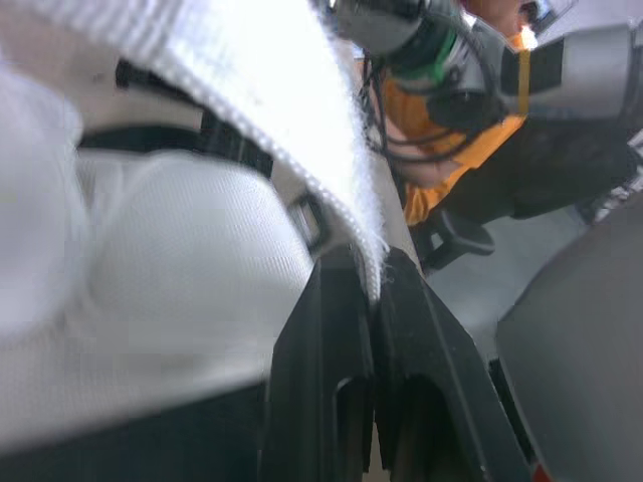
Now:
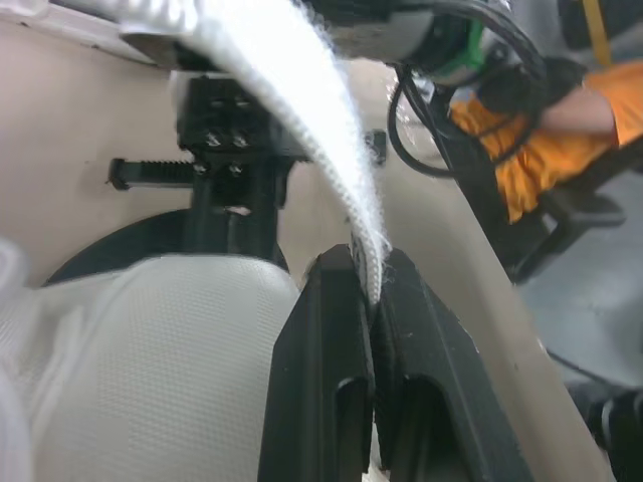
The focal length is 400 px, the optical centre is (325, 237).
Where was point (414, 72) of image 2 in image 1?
[385, 69]
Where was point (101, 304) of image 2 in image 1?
[163, 168]
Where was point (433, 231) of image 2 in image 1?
hidden
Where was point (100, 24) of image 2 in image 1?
out of view
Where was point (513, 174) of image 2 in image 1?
[419, 192]
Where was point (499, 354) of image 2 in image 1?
hidden
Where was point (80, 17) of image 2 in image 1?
out of view
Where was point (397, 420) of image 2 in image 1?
on the gripper
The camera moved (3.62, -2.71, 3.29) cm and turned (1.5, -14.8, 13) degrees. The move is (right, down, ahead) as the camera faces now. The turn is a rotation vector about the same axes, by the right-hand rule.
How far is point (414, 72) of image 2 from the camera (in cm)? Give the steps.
In image 1: (385, 69)
Lens distortion: small
With the camera's turn undone = (385, 69) rotated by (-1.5, 14.8, -13) degrees = (453, 49)
Disparity in x = 453 - 414 = 39 px
Pixels from centre = 453 - 325 = 128 px
Depth = (focal length * move right - pixels from centre * move ahead) / disparity = (400 * 3.62 - 128 * 3.29) / 39 = (1448 - 421.12) / 39 = 1026.88 / 39 = 26.3 cm
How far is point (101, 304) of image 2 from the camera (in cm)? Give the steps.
In image 1: (163, 168)
Lens distortion: small
With the camera's turn undone = (163, 168) rotated by (-1.5, 14.8, -13) degrees = (265, 207)
Disparity in x = 265 - 101 = 164 px
Pixels from centre = 265 - 325 = -60 px
Depth = (focal length * move right - pixels from centre * move ahead) / disparity = (400 * 3.62 - (-60) * 3.29) / 164 = (1448 - (-197.4)) / 164 = 1645.4 / 164 = 10.0 cm
